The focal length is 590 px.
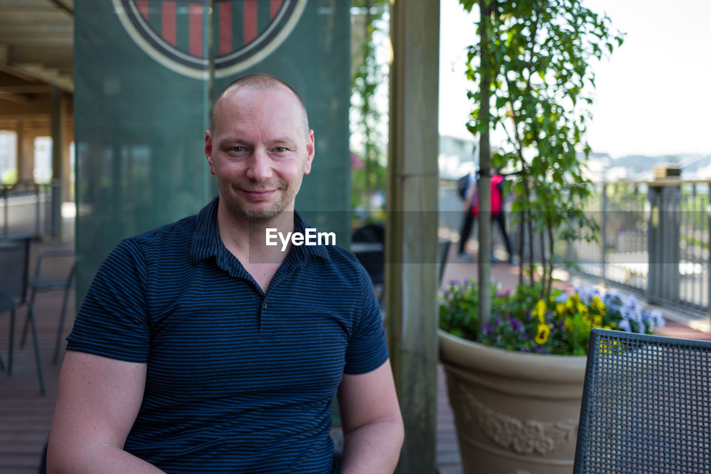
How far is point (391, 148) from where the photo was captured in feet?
7.40

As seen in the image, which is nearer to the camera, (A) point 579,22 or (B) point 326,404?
(B) point 326,404

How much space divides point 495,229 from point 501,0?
9473mm

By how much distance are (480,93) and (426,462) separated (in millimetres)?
1370

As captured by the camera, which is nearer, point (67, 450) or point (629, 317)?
point (67, 450)

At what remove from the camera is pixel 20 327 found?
513cm

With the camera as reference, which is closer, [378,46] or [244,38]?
[244,38]

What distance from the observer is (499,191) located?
8.38m

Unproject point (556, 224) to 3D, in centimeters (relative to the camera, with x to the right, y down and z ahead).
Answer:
(75, -5, 223)

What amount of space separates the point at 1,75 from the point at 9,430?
3.06 m

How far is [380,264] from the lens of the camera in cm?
356

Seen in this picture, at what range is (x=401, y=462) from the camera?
2223 mm

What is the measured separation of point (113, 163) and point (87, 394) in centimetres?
166

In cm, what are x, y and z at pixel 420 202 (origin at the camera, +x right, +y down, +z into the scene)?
(23, -12, 212)

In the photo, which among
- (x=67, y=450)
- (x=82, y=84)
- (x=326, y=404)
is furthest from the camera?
(x=82, y=84)

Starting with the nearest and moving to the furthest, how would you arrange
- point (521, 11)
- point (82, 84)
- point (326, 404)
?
1. point (326, 404)
2. point (521, 11)
3. point (82, 84)

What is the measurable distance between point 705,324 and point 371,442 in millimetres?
5346

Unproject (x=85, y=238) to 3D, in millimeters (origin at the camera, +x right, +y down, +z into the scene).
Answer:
(-1158, 5, 2553)

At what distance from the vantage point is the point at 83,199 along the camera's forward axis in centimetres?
256

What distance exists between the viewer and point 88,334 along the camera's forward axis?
1.12 m

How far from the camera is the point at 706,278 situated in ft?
18.9

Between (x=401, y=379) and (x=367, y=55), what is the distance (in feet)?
20.6

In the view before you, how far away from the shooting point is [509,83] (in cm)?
210
